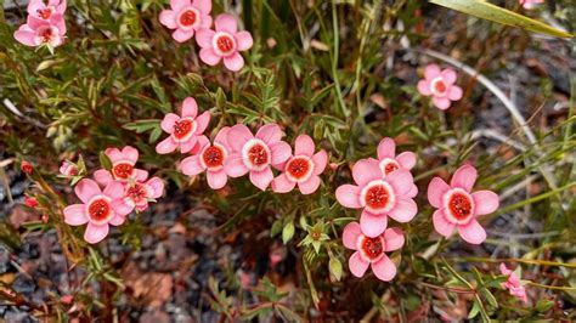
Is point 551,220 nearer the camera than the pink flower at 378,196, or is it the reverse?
The pink flower at 378,196
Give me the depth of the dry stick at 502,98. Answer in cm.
36.8 cm
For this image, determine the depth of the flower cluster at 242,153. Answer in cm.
25.9 cm
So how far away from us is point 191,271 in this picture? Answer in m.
0.331 m
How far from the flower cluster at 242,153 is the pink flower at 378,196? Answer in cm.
3.8 cm
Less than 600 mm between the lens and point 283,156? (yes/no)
Yes
